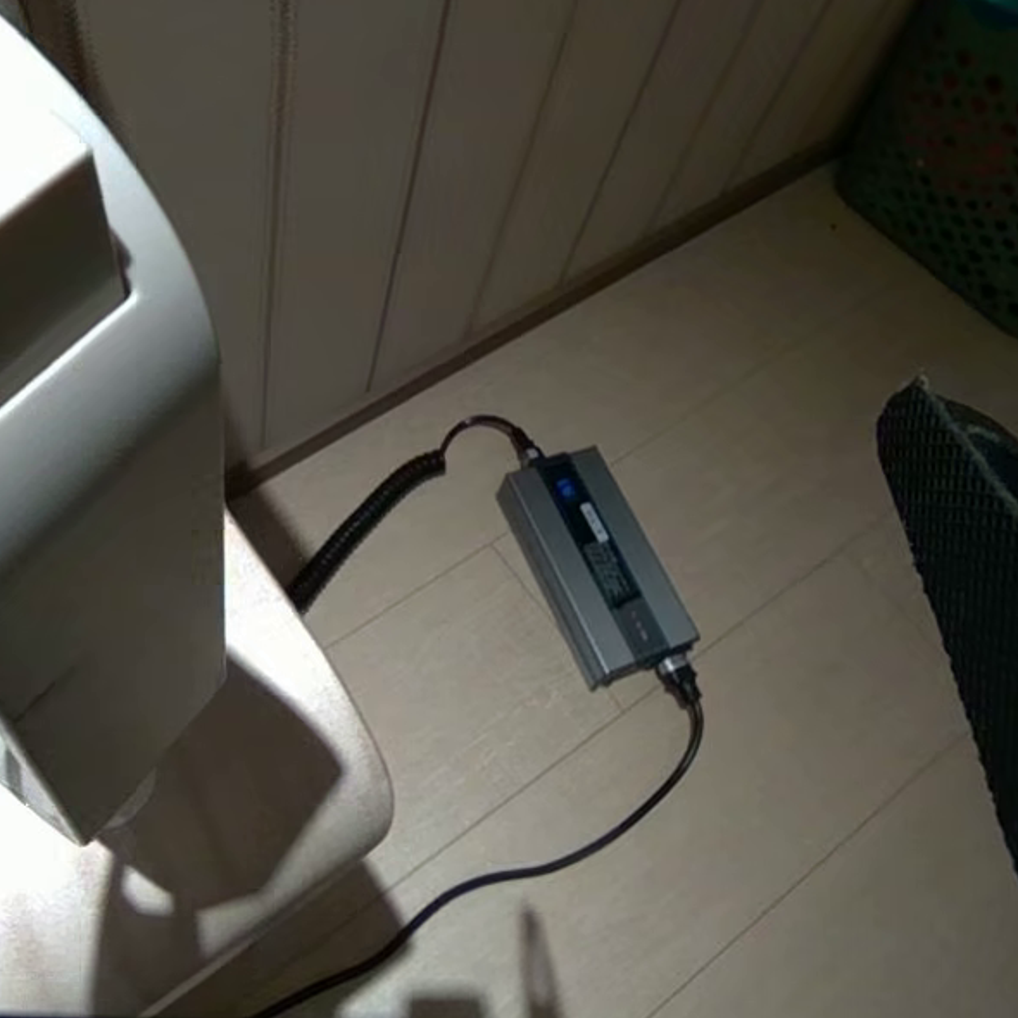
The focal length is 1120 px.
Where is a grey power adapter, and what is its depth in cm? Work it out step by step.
Position in the image: (590, 556)
Endpoints: (538, 457), (648, 668)
Size in pixels = sqrt((648 - 538)^2 + (668 - 457)^2) = 238 px
Physical size ≈ 22.9 cm
Depth = focal length * physical size / size in pixels = 1120 * 22.9 / 238 = 107.8 cm
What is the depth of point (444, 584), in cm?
109.0
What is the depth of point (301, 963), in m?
0.910
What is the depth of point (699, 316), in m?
1.265
